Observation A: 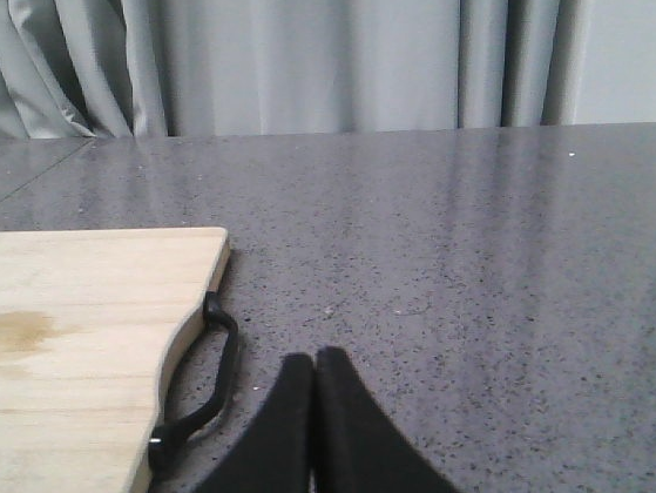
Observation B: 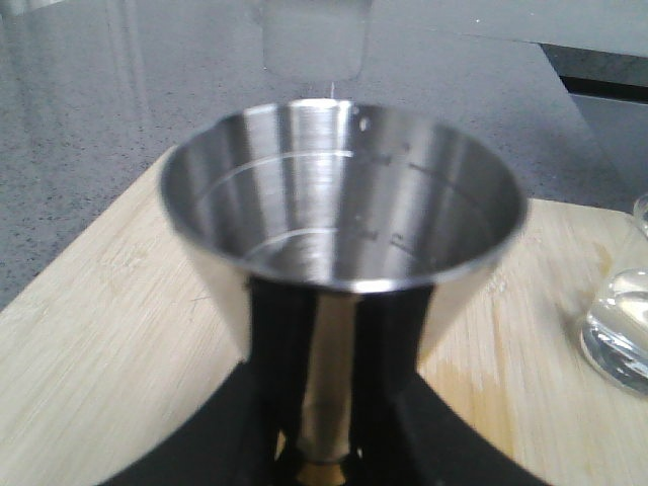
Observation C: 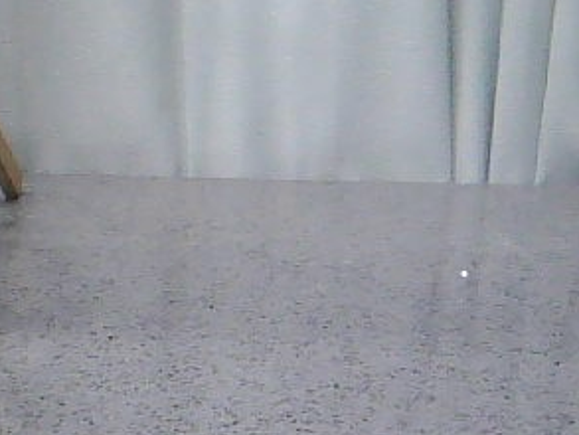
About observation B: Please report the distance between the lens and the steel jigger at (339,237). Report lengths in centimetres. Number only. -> 9.4
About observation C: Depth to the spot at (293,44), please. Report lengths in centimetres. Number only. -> 69.3
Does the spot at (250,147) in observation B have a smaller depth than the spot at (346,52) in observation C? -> yes
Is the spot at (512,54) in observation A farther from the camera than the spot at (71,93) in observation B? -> yes
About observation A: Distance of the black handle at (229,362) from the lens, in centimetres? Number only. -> 25.8
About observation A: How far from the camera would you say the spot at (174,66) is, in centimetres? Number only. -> 67.8
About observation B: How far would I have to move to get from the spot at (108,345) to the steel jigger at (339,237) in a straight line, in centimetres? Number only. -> 12.7
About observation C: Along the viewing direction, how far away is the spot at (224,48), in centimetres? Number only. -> 70.0
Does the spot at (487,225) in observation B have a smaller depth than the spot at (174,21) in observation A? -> yes
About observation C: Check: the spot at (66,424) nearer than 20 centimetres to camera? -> no
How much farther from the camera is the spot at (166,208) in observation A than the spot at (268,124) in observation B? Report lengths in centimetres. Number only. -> 38.4
